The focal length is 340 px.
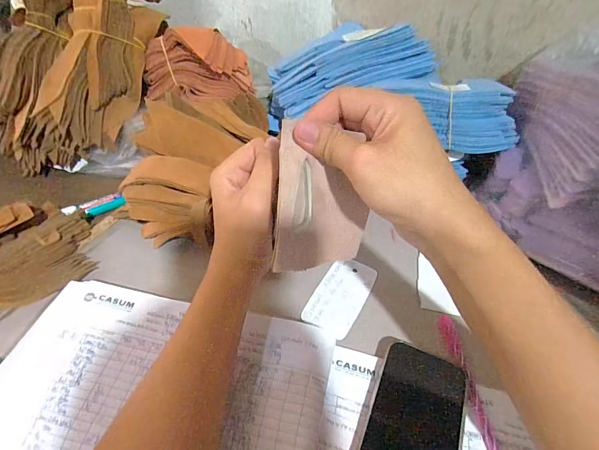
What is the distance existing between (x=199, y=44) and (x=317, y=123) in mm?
329

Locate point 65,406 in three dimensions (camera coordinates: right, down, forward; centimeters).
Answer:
(-18.8, 14.6, 27.6)

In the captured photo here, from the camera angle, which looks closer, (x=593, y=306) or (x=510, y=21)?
(x=593, y=306)

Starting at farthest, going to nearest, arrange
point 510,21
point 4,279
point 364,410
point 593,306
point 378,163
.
point 510,21 → point 593,306 → point 4,279 → point 364,410 → point 378,163

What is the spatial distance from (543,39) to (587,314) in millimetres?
342

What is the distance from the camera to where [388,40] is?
43.0cm

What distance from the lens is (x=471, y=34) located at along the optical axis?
1.591 ft

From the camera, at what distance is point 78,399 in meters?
0.281

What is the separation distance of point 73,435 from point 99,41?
45.8 centimetres

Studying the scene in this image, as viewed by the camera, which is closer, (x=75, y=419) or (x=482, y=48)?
(x=75, y=419)

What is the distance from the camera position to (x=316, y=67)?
48.2 cm

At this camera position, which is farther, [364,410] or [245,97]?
[245,97]

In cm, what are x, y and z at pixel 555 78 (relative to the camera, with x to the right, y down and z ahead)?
(28.5, -16.3, 38.2)

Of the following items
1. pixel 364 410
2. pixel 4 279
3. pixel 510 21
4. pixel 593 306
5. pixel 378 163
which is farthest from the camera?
pixel 510 21

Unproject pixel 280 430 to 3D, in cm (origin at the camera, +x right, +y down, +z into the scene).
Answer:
(-1.4, 15.5, 25.8)

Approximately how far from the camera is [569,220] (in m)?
0.347

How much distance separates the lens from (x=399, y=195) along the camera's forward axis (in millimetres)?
203

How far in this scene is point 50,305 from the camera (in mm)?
336

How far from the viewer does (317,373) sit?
11.12 inches

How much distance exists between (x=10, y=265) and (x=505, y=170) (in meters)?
0.547

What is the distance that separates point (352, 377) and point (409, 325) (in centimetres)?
9.5

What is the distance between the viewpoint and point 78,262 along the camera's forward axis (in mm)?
377

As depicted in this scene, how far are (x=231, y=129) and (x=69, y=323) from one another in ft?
0.940
